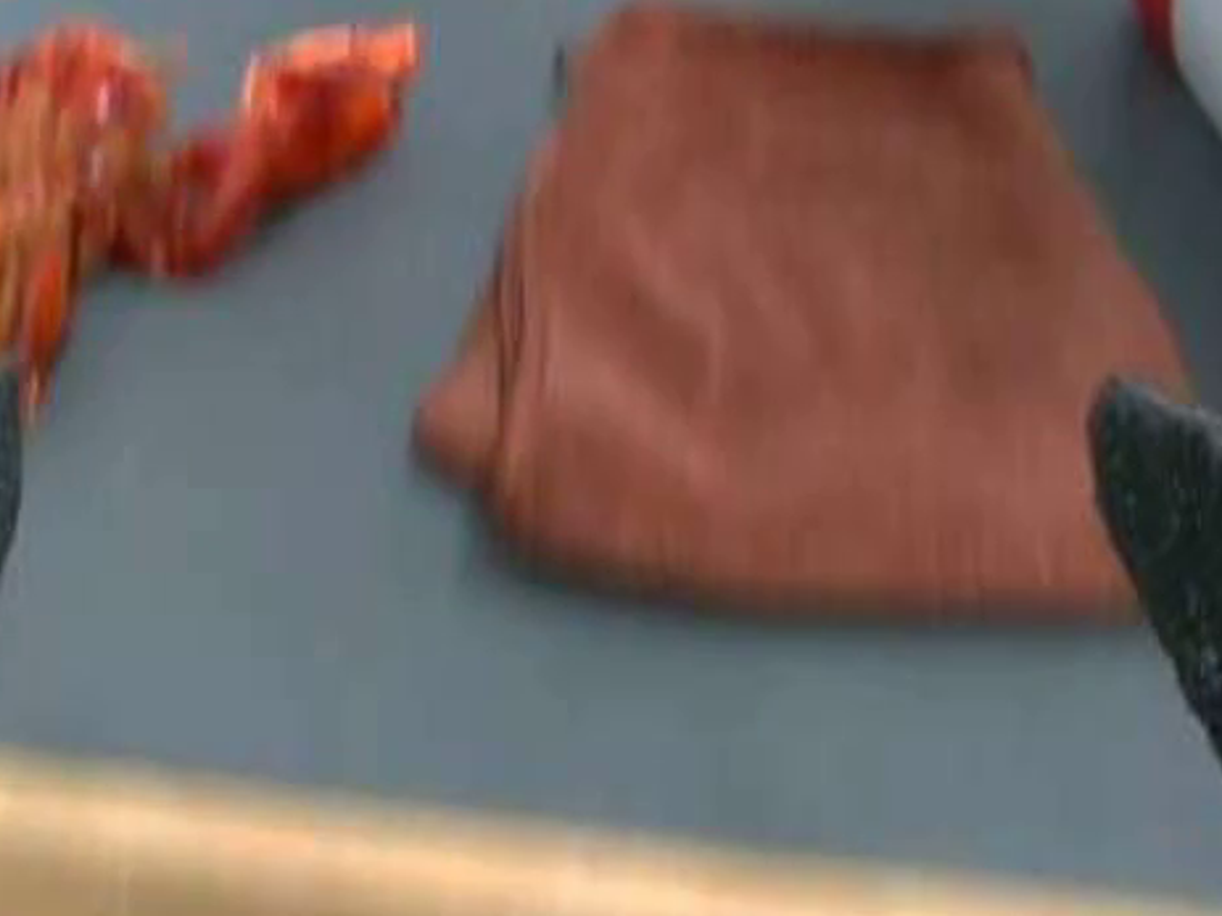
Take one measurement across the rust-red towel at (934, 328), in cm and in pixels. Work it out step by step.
Real size ≈ 14.3 cm
Edge pixels: (489, 281), (1185, 355)
Apparent size = √((1185 - 489)² + (355 - 281)²) = 700 px
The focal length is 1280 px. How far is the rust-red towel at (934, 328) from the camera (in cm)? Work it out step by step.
Distance from the camera = focal length × real size / apparent size = 1280 × 14.3 / 700 = 26.1 cm
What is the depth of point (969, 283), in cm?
27.8
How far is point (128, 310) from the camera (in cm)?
31.6
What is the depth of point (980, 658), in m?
0.22
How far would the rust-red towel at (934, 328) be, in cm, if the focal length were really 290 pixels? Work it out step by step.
Distance from the camera = focal length × real size / apparent size = 290 × 14.3 / 700 = 5.9 cm
